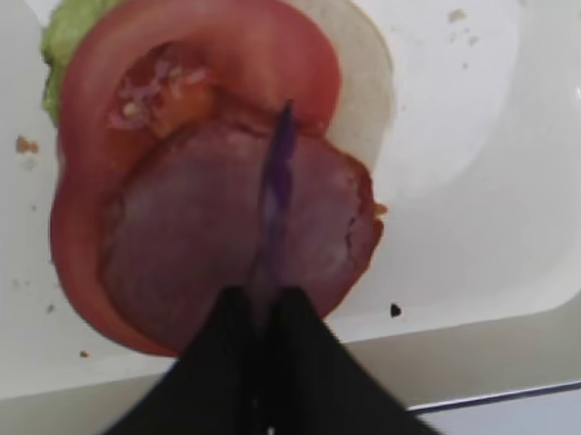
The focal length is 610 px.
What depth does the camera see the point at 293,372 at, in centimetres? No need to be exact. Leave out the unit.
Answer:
9
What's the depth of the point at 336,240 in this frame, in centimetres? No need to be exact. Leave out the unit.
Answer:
15
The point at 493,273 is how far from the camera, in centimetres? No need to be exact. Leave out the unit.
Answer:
19
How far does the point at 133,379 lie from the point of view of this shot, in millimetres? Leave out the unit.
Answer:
197
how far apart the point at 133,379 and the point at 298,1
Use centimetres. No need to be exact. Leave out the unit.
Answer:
13
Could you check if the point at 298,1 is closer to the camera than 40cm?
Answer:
Yep.
